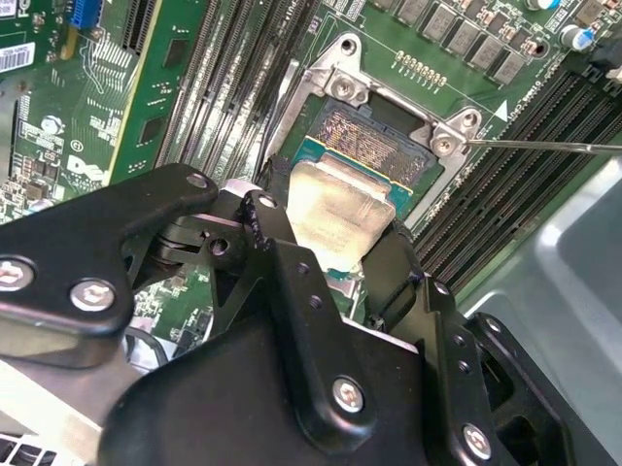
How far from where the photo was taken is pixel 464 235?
0.180 meters

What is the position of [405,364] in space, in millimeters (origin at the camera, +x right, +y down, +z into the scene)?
(22, 30, 86)

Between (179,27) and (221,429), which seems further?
(179,27)

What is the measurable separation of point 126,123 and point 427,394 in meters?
0.116

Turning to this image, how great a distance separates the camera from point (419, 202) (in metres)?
0.173

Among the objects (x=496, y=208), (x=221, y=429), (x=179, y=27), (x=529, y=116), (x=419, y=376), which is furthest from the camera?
(x=496, y=208)

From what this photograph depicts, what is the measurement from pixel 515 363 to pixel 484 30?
0.111m

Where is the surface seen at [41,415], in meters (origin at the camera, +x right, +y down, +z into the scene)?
(-0.038, 0.026, 0.054)

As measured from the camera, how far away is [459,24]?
0.423 ft

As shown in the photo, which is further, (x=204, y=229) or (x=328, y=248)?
(x=328, y=248)

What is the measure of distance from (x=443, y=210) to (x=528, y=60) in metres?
0.066

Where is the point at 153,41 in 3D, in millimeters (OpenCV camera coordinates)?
(-45, -55, 111)

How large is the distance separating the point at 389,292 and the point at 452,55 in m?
0.089

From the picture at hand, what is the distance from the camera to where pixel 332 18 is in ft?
0.440

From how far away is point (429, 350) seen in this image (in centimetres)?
9.1

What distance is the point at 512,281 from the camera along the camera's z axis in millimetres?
183

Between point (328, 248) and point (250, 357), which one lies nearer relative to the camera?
point (250, 357)

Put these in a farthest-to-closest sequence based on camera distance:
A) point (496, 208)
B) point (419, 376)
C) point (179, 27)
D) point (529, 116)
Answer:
point (496, 208) > point (529, 116) > point (179, 27) > point (419, 376)

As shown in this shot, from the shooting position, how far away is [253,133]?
15.7cm

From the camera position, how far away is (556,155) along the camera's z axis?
0.515 feet

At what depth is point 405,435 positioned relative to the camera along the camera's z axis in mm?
69

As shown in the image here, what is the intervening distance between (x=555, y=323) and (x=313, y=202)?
0.361 feet

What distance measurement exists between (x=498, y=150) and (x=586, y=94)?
36 mm
